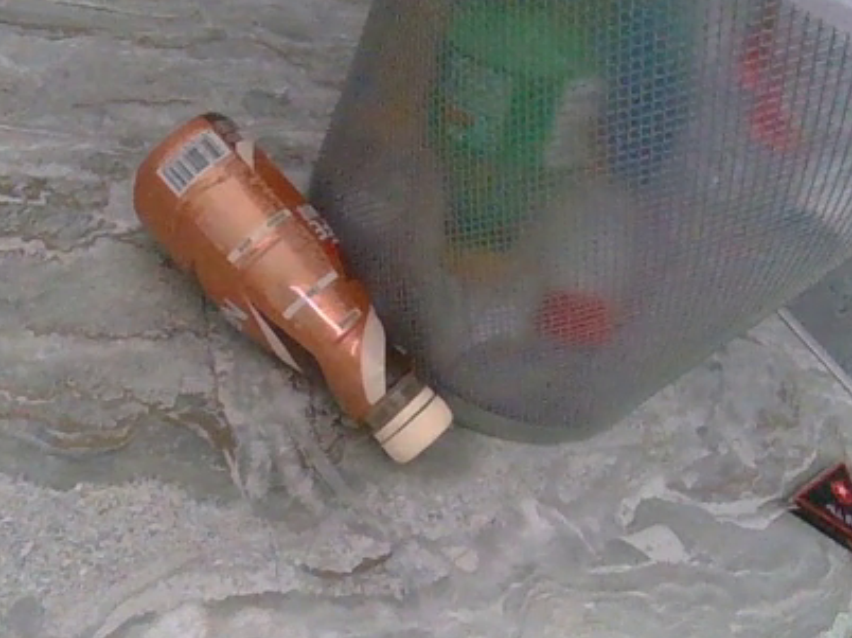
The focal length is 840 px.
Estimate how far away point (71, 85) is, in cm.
41.0
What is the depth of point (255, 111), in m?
0.452
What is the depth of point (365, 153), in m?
0.352
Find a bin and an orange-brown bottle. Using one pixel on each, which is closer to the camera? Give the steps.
Bin: at (628, 223), depth ≈ 28.8 cm
Orange-brown bottle: at (278, 276), depth ≈ 33.2 cm
Compare the depths: 28.8 < 33.2
Answer: bin
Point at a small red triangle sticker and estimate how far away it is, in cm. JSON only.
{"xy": [840, 509], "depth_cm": 45.1}
